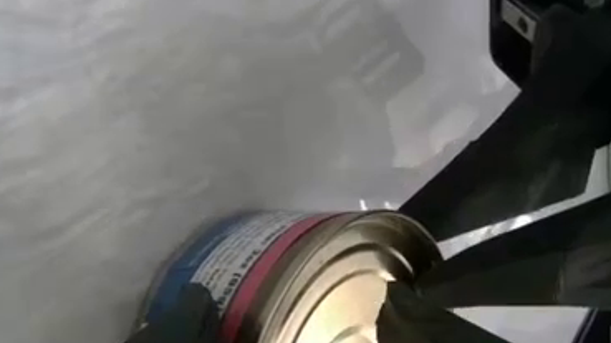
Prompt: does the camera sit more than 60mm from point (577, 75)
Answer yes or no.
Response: yes

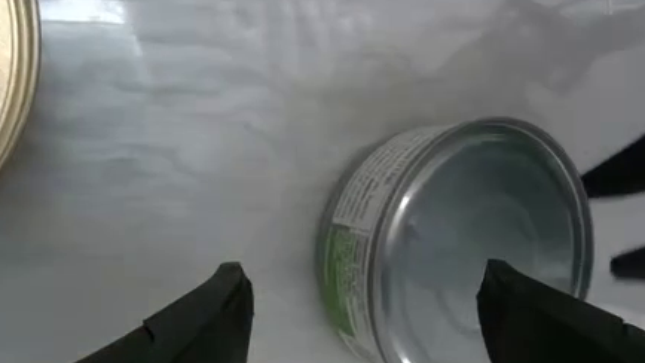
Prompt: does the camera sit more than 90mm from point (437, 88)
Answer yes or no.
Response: yes

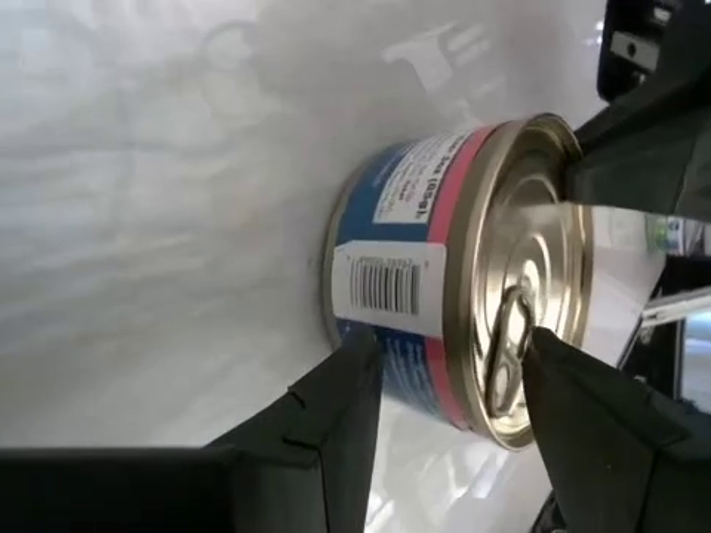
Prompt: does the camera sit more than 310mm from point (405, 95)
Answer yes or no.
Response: no

